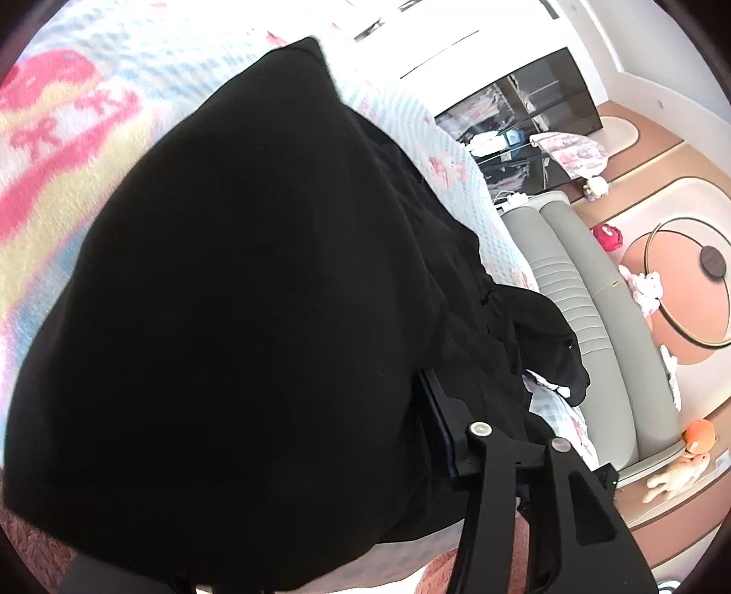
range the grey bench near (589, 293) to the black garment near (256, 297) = 142.0 centimetres
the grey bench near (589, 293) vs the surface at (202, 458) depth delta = 92.5 centimetres
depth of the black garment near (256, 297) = 7.9 centimetres
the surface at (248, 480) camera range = 6.9 centimetres
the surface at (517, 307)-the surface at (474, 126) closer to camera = the surface at (517, 307)
